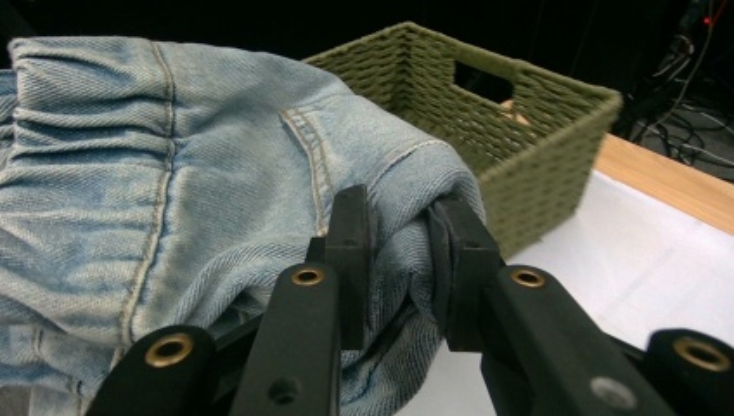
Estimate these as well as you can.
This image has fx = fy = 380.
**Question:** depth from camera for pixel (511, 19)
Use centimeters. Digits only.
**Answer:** 119.2

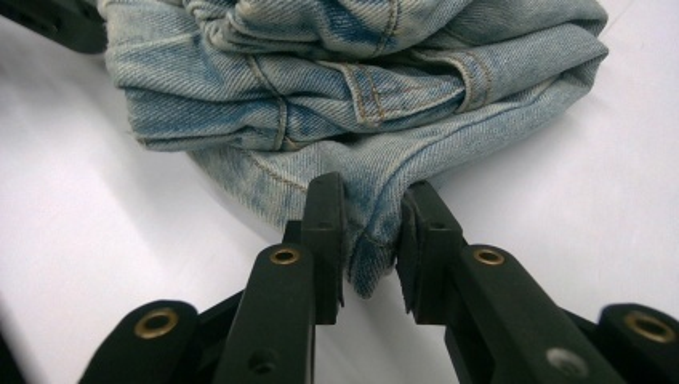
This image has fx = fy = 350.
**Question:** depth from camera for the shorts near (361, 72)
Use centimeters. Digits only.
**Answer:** 11.3

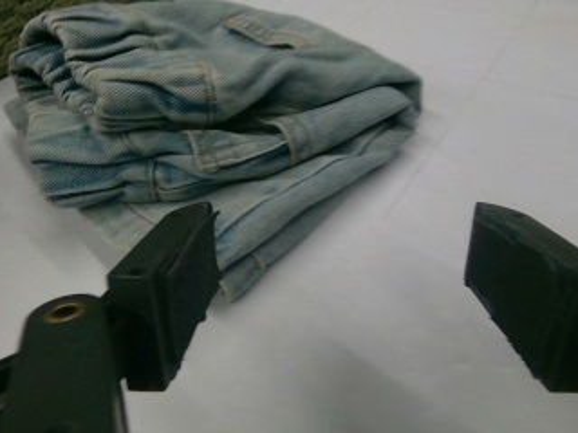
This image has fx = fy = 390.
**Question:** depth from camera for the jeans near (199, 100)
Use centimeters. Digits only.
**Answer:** 16.1

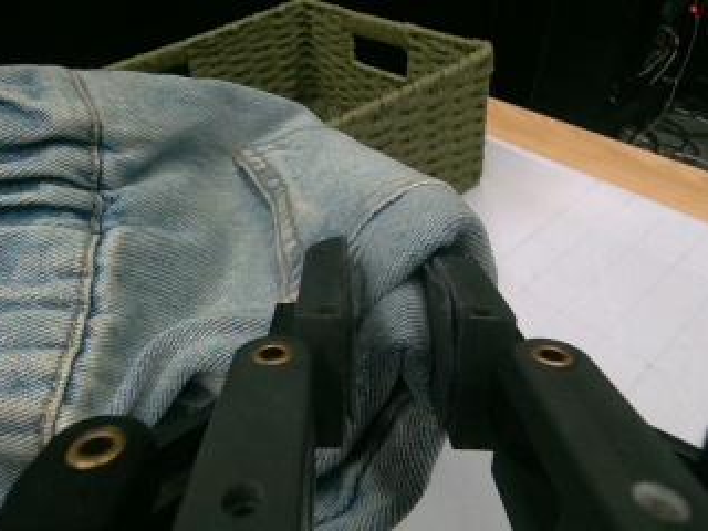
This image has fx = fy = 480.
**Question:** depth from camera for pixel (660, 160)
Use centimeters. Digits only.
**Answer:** 46.3

